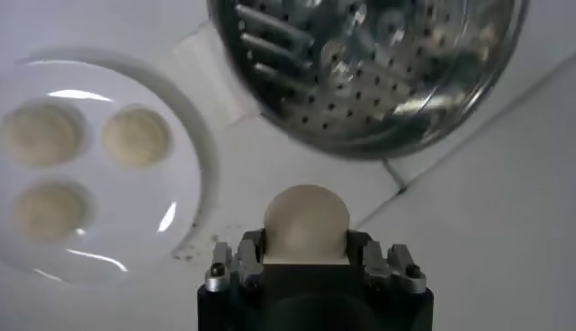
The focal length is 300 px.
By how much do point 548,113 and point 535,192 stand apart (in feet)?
0.578

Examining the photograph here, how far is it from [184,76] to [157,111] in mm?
65

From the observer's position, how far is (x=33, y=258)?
0.459 m

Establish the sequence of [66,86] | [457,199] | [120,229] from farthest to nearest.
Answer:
[457,199], [120,229], [66,86]

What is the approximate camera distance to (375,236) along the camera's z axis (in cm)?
58.2

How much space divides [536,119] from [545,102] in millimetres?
37

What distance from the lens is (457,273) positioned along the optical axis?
2.190 ft

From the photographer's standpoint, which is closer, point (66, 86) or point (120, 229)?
point (66, 86)

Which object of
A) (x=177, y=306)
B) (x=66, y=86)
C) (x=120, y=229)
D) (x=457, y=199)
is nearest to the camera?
(x=66, y=86)

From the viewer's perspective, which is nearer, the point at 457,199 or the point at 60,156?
the point at 60,156

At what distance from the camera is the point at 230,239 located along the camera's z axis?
52.5 cm

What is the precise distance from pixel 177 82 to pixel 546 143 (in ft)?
2.389

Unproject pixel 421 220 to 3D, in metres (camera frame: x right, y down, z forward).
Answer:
(0.265, 0.110, 0.596)

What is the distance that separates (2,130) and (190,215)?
0.277 m

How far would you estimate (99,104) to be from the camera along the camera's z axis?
1.358ft

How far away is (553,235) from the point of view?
69.9cm

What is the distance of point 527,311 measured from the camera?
2.475 feet

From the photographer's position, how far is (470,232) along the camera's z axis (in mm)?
639

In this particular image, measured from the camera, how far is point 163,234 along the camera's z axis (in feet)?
1.621

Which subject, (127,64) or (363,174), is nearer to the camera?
(127,64)

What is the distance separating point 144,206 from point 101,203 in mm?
63

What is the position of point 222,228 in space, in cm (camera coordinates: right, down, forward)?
(-12.0, 10.9, 51.6)

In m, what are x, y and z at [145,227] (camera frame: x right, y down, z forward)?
(-0.240, 0.099, 0.482)
